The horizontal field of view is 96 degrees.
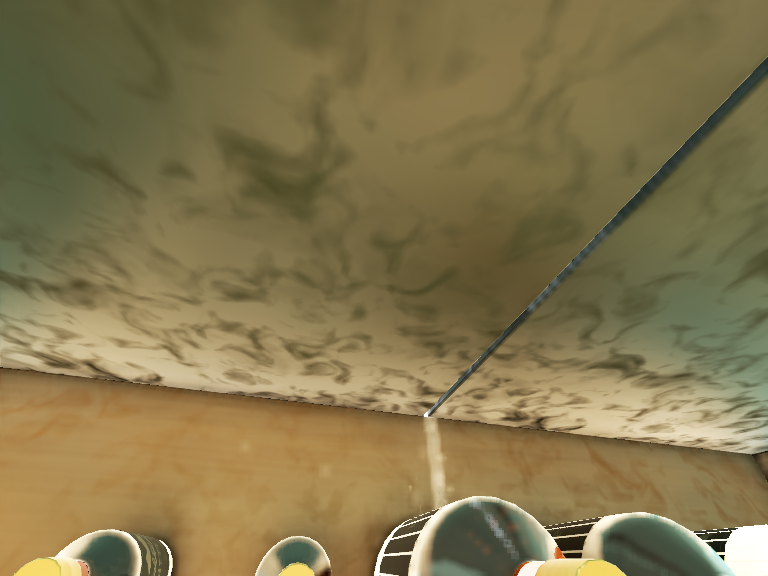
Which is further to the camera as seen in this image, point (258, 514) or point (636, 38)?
point (258, 514)

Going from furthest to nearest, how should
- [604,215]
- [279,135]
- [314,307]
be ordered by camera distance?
[314,307] → [604,215] → [279,135]

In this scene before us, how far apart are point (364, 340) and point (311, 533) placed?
175mm

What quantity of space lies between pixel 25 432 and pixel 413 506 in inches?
13.16

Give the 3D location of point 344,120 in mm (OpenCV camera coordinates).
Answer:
(-15, -62, 127)

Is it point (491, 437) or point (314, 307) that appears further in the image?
point (491, 437)

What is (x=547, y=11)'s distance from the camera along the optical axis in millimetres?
100

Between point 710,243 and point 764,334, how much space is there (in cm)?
12.1

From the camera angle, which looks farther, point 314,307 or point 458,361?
point 458,361

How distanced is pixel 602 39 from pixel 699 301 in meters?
0.175

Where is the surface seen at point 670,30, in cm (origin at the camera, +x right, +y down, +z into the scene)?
(8.6, -7.7, 10.3)

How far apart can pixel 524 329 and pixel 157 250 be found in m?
0.228

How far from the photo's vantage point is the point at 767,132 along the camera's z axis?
4.92 inches

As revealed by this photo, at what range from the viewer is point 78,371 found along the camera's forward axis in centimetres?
31.6

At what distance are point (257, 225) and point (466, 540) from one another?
194 mm

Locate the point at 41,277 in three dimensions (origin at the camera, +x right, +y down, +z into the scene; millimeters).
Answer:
(-207, -6, 208)

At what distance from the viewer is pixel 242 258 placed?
188 mm

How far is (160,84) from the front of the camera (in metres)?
0.120

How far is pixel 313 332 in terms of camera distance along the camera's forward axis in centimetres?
24.7

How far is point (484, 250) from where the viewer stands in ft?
0.580

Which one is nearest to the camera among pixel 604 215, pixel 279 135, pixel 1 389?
pixel 279 135

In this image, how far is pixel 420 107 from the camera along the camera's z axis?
0.123m

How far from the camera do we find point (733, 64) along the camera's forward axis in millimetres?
109
